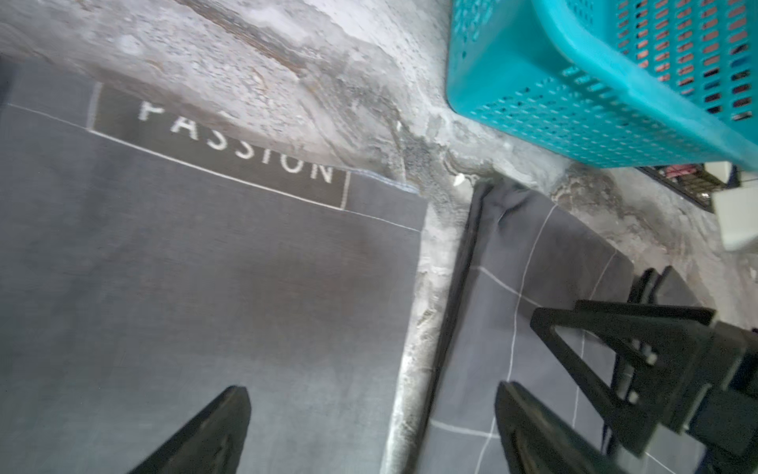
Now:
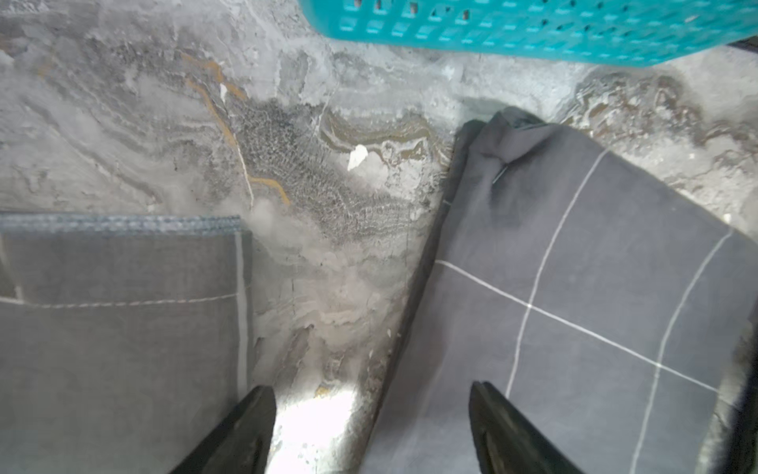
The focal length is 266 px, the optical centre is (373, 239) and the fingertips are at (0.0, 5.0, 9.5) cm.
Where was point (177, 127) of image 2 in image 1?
[373, 139]
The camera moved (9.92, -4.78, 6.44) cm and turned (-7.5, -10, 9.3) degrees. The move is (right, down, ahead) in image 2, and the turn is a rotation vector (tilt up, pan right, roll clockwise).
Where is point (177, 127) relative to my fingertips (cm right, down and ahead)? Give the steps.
Same point in image 1: (373, 139)
Lens distortion: small
Corrected for the turn = (373, 139) rotated by (7.5, 10, -9.3) degrees = (401, 93)
Parallax in x = 401 - 177 = 224 px
Pixels from centre = 401 - 373 = 28 px
Depth = (focal length * move right - pixels from centre * move ahead) / parallax = (266 * 9.92 - 28 * 6.44) / 224 = (2638.72 - 180.32) / 224 = 2458.4 / 224 = 11.0 cm
Right of the camera ~ -8.1 cm
Down from the camera ~ -4.4 cm
From the fingertips = (right, down, depth) - fingertips = (-8.1, -4.4, 11.0) - (0.0, 5.0, 9.5) = (-8.1, -9.4, 1.5) cm
Between the fingers? no
